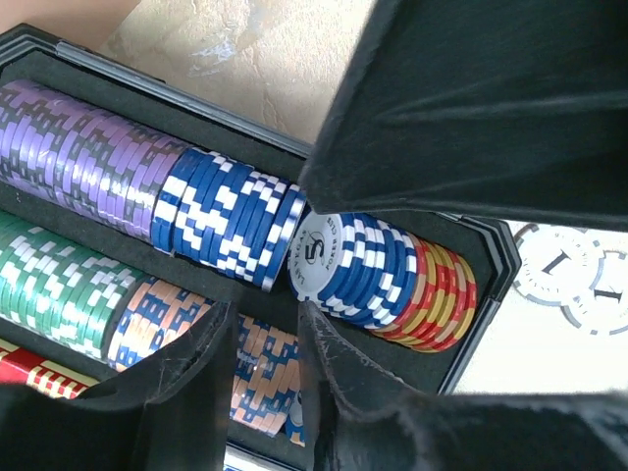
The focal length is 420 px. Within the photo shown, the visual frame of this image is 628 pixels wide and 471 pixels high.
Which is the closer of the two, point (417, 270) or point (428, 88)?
point (428, 88)

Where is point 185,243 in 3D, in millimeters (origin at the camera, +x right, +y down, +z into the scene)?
(-44, 3, 141)

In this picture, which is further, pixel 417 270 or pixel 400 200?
pixel 417 270

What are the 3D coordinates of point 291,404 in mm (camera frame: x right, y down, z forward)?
(-8, 59, 147)

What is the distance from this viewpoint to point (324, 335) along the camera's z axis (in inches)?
4.25

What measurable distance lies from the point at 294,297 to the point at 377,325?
0.102 ft

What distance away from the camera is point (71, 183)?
13.7 centimetres

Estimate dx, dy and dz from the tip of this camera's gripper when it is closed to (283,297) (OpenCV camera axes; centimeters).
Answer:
(0.5, -0.3, 0.9)

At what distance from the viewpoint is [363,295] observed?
0.144 metres

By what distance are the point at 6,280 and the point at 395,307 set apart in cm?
13.7

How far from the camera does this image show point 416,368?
16.1cm

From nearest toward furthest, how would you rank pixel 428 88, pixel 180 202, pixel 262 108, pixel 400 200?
pixel 428 88
pixel 400 200
pixel 180 202
pixel 262 108

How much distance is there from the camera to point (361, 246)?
5.62 inches

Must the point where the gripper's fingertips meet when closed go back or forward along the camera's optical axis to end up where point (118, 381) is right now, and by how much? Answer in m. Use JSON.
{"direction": "back", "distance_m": 0.071}

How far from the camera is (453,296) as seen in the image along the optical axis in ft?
0.475

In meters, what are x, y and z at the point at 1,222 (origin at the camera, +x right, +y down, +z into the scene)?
(-0.118, -0.005, 0.151)

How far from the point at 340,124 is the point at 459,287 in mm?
79

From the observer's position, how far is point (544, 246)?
0.200m

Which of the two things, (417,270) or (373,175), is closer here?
(373,175)

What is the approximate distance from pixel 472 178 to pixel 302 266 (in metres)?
0.073

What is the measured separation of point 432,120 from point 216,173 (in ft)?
0.256

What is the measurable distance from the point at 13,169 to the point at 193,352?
0.102 metres

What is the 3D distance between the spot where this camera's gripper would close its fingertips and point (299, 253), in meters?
0.023

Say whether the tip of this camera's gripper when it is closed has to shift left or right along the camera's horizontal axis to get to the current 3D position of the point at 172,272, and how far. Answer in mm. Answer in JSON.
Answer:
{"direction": "left", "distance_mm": 37}

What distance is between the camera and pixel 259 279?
0.144m

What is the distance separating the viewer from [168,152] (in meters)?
0.140

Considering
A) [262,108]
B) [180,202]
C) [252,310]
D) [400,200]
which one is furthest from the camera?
[262,108]
